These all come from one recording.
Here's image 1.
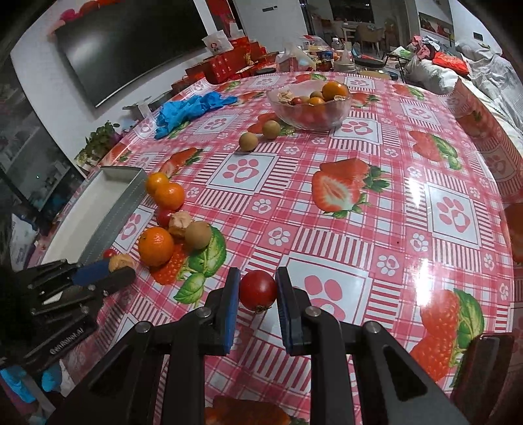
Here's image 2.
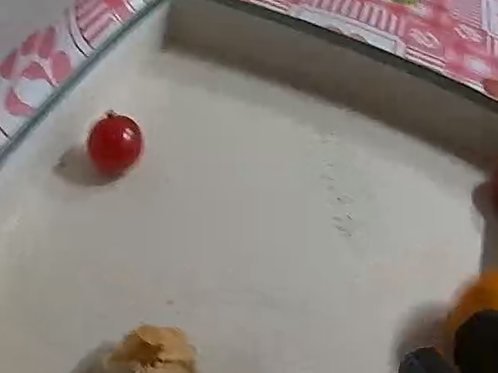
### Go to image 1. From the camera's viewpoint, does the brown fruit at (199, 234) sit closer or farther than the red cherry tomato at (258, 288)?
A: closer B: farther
B

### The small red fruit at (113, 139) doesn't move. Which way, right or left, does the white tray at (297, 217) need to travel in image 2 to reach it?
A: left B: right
A

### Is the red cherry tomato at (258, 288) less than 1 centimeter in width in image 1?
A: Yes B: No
B

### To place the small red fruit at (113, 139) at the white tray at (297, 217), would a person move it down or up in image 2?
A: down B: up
A

